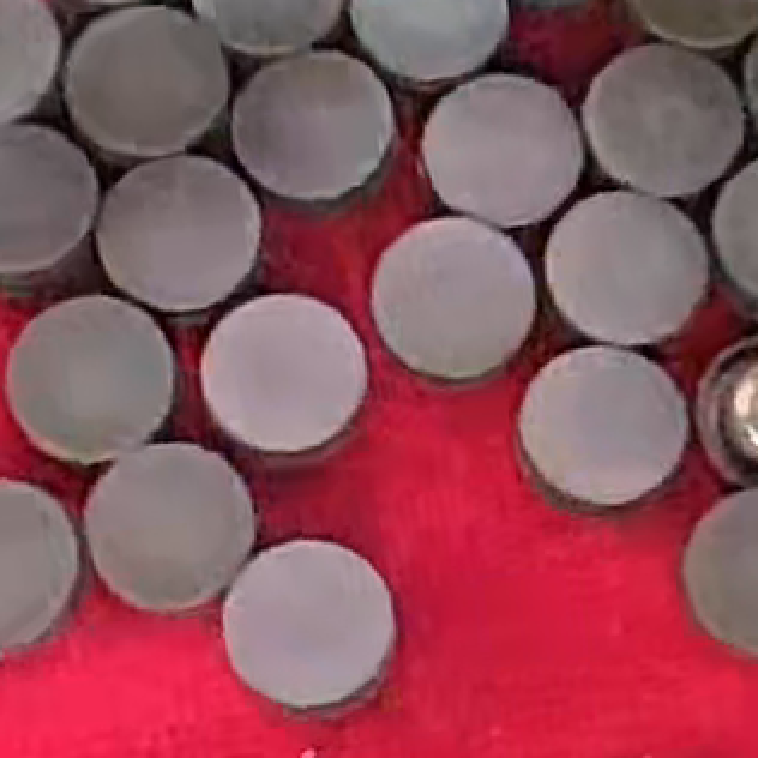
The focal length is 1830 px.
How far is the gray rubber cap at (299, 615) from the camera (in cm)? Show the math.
Edges: (221, 623), (397, 623)
True size ≈ 3.4 cm
Apparent size = 397 − 221 = 176 px
Depth = focal length × true size ÷ apparent size = 1830 × 3.4 ÷ 176 = 35.4 cm
